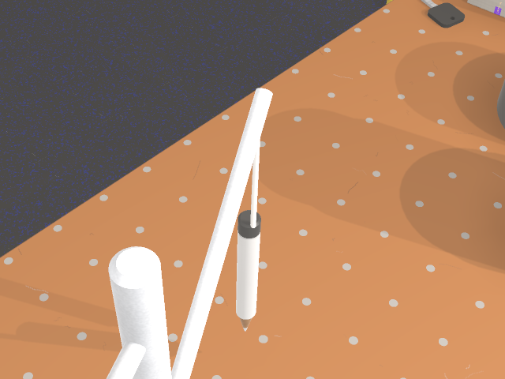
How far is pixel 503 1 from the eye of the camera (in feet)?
2.14

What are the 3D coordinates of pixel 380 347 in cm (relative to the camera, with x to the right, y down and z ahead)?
(7.2, 8.9, 45.9)

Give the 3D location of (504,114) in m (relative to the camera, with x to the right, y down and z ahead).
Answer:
(0.176, -0.053, 0.573)

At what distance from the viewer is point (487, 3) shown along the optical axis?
66.1 centimetres

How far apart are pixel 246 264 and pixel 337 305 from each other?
0.380 ft

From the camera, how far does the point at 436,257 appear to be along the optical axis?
0.50 metres

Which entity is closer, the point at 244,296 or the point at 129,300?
the point at 129,300

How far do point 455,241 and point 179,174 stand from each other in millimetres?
182

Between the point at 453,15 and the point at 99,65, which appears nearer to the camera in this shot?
the point at 453,15

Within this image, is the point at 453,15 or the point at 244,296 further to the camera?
the point at 453,15

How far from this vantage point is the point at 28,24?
5.777 feet

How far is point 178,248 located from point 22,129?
3.717 ft

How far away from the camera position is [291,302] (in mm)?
478

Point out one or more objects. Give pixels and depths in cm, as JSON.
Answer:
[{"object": "key", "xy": [444, 13], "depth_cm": 65.7}]

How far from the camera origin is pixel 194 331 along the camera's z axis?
28.2 centimetres

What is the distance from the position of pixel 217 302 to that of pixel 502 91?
260 millimetres

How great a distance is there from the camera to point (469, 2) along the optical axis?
67.1cm

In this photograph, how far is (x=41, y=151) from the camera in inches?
59.74
